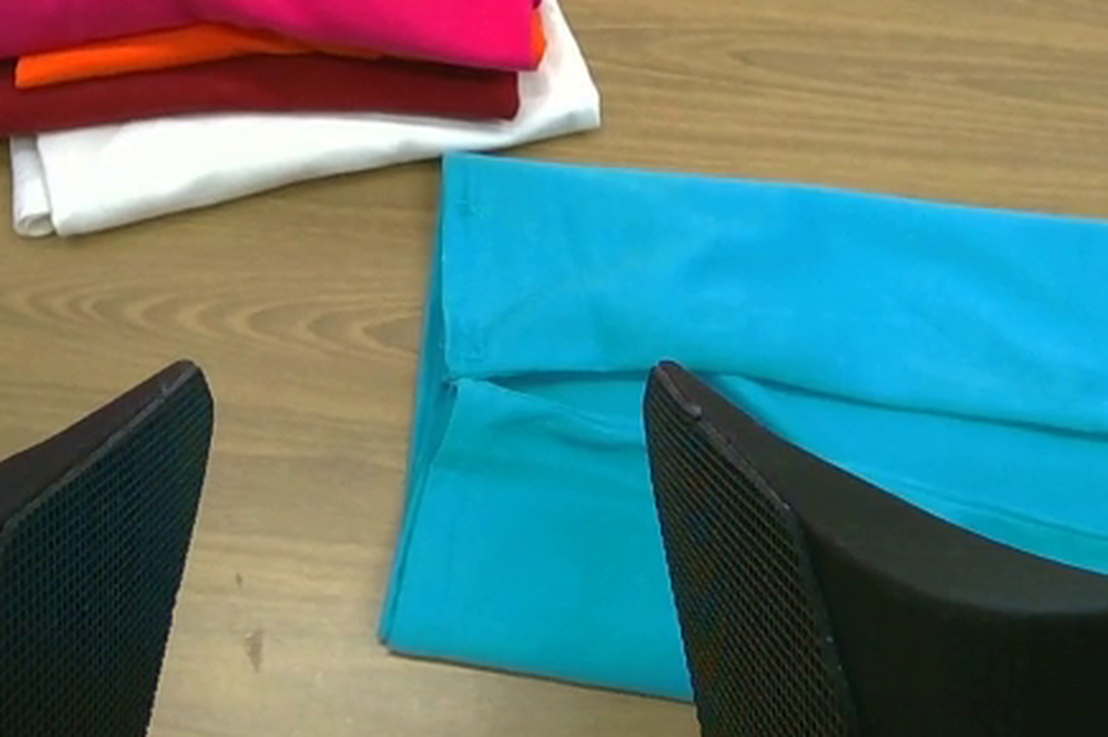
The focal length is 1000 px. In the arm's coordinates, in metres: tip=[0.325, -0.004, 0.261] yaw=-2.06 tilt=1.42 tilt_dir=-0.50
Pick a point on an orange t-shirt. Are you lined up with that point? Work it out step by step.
Orange t-shirt: at (194, 44)
Where the gripper would land if it went straight down: (423, 660)
Error right in the picture ≈ -0.098 m
Error up in the picture ≈ 0.227 m
Picture right, in the arm's axes = (cos(yaw), sin(yaw)) = (cos(-2.06), sin(-2.06)) = (-0.470, -0.883)
Picture up, in the arm's axes = (-sin(yaw), cos(yaw)) = (0.883, -0.470)
Move = error right × picture right + error up × picture up = -0.098 × (-0.470, -0.883) + 0.227 × (0.883, -0.470) = (0.247, -0.020) m
New position = tip + move = (0.325, -0.004) + (0.247, -0.020) = (0.572, -0.024) m
Distance to move = √(0.247² + (-0.020)²) = 0.248 m
Lined up (within 0.02 m)? 0.248 ≥ 0.02, so no
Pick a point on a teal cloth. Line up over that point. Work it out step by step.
Teal cloth: at (1048, 377)
Where the gripper would land if it went straight down: (423, 660)
Error right in the picture ≈ 0.258 m
Error up in the picture ≈ 0.108 m
Picture right, in the arm's axes = (cos(yaw), sin(yaw)) = (cos(-2.06), sin(-2.06)) = (-0.470, -0.883)
Picture up, in the arm's axes = (-sin(yaw), cos(yaw)) = (0.883, -0.470)
Move = error right × picture right + error up × picture up = 0.258 × (-0.470, -0.883) + 0.108 × (0.883, -0.470) = (-0.026, -0.279) m
New position = tip + move = (0.325, -0.004) + (-0.026, -0.279) = (0.299, -0.283) m
Distance to move = √((-0.026)² + (-0.279)²) = 0.280 m
Lined up to begin with (within 0.02 m)? 0.280 ≥ 0.02, so no
